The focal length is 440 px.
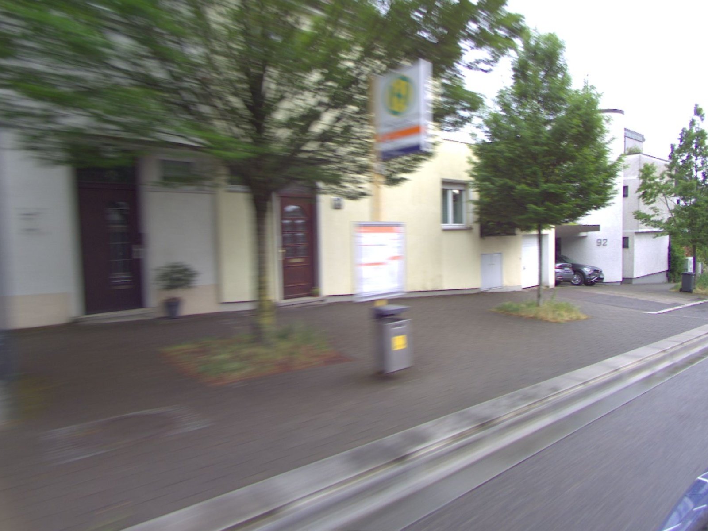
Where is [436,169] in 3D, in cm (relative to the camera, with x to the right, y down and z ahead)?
(248, -278, 1319)

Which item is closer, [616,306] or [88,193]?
[88,193]

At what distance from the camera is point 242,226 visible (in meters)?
9.10

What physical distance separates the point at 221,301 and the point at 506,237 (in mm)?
10835

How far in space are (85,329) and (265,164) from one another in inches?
159

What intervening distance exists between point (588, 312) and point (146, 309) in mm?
10411

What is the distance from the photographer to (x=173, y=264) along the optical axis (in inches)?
318

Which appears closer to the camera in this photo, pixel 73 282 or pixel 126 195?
pixel 73 282

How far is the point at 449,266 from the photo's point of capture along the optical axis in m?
13.8

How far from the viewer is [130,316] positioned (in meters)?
7.87

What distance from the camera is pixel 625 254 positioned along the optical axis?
23.3 metres

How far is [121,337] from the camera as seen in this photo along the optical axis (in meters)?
6.67

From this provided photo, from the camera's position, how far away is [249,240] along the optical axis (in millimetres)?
9375

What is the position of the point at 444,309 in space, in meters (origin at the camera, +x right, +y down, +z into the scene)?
(2.18, 1.03, 10.58)

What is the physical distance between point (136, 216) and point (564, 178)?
9135 millimetres

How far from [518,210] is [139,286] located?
860 centimetres

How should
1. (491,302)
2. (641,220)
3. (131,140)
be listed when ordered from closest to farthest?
(131,140) → (491,302) → (641,220)

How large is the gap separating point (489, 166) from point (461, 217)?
10.5ft

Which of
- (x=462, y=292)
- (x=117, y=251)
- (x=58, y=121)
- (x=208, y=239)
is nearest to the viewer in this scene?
(x=58, y=121)

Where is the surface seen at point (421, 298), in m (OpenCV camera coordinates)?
(1.90, 0.88, 12.43)

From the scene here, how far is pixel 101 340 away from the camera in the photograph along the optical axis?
6.48 m

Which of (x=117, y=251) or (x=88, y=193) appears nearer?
(x=88, y=193)

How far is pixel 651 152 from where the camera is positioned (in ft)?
81.1
